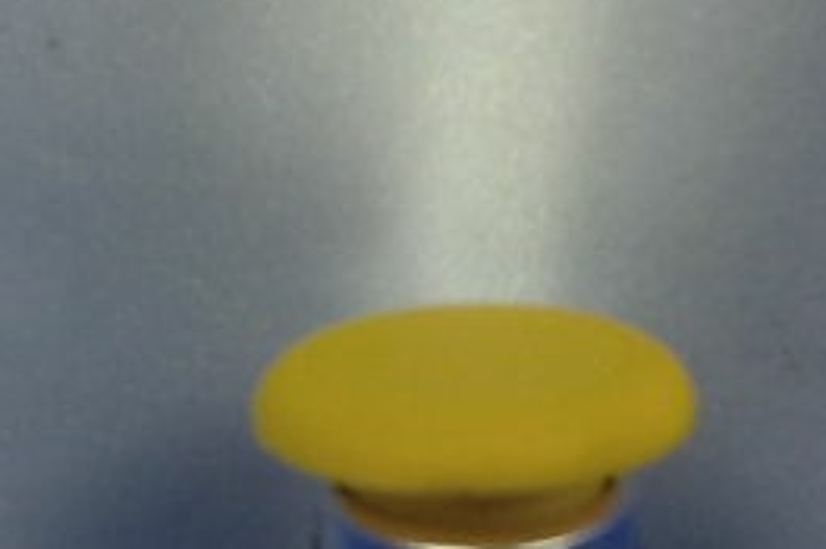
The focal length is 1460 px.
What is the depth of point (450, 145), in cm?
16.5
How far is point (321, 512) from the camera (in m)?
0.133
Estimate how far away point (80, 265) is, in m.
0.165
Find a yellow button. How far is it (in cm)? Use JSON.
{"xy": [491, 406], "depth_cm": 13.2}
